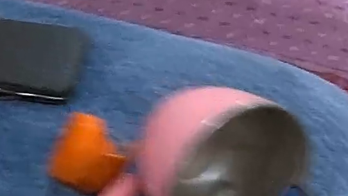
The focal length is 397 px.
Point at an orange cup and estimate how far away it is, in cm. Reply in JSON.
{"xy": [83, 153], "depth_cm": 19.8}
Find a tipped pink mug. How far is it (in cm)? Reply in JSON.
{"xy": [208, 166], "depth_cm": 22.2}
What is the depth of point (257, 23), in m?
0.862
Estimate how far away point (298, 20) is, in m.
0.840
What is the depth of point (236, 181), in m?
0.214
